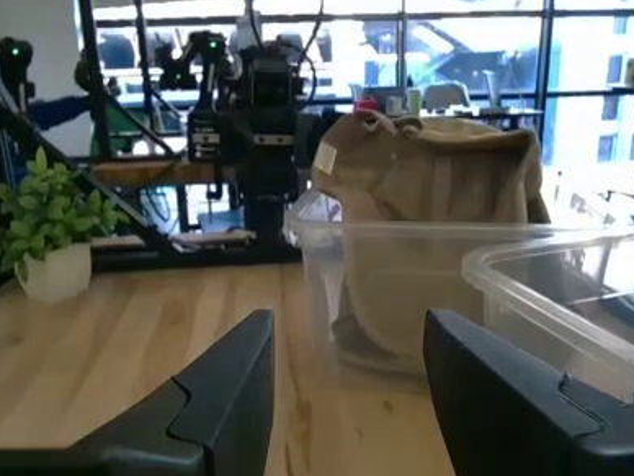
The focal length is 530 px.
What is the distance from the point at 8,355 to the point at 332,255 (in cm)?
35.1

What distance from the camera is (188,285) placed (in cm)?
70.6

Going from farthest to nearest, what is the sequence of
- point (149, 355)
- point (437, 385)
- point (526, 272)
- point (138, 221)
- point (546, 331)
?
point (138, 221), point (149, 355), point (526, 272), point (546, 331), point (437, 385)

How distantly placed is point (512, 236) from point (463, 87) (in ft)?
12.845

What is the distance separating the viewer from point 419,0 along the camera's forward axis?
12.650 feet

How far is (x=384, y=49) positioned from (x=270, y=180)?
350.8 cm

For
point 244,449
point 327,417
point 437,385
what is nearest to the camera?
point 244,449

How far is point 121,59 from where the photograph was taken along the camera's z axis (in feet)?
11.518

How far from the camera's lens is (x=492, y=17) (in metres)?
3.884

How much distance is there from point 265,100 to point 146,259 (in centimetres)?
31.0

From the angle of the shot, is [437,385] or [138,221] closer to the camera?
[437,385]

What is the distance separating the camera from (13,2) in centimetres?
308.0

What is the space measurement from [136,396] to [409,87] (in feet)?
12.633

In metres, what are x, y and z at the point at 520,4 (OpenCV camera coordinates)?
(1.466, -1.682, 3.862)

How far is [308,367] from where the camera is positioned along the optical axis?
490 millimetres

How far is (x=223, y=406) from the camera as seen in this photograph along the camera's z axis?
0.066 metres

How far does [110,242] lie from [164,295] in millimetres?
176

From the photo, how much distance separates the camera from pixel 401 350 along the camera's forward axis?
17.85 inches

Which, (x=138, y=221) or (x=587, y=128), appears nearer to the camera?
(x=138, y=221)

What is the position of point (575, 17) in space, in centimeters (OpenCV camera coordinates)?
(186.9, -159.0, 386.4)

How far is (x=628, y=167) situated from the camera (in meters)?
3.922

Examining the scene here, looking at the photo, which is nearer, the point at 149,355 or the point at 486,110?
the point at 149,355

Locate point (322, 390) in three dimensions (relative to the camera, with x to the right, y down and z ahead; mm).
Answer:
(5, 129, 448)
